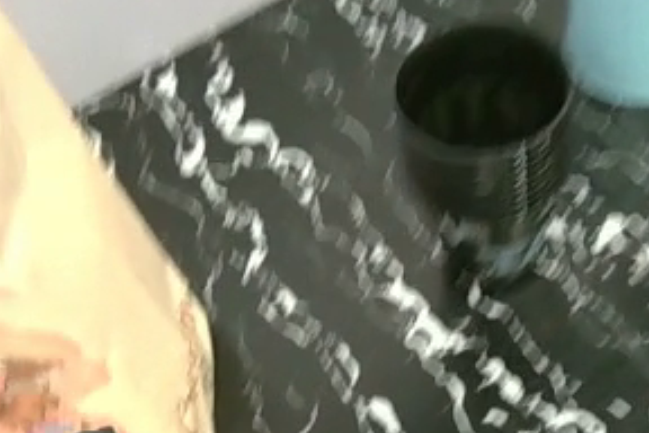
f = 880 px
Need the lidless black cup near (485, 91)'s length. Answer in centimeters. Approximately 14.9 centimeters.
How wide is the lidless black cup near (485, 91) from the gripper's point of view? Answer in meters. Approximately 0.077 meters.
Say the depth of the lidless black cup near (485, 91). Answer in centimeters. Approximately 48.1 centimeters.
